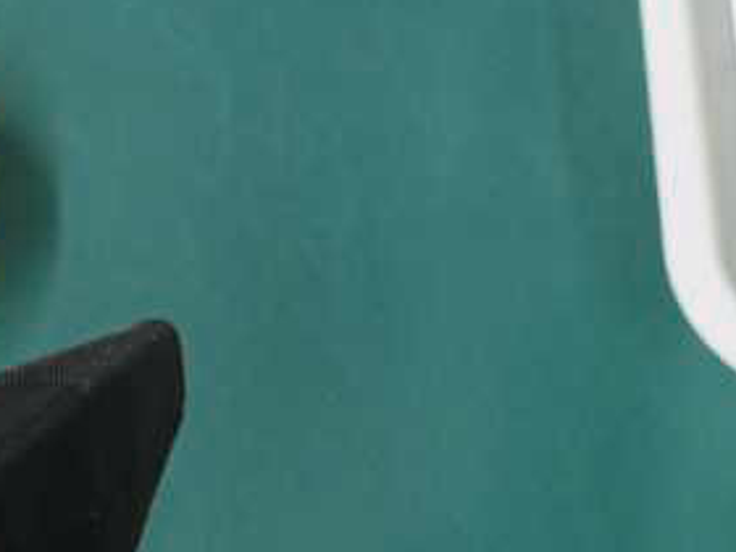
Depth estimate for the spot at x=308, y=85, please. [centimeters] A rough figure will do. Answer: 36cm
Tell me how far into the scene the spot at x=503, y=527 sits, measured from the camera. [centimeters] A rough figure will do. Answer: 32cm
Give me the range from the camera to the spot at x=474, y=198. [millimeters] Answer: 352mm
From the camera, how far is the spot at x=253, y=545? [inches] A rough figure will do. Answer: 13in
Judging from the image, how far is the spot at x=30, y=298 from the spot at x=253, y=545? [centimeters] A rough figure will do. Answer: 7cm
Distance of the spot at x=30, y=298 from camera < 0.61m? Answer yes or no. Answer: yes
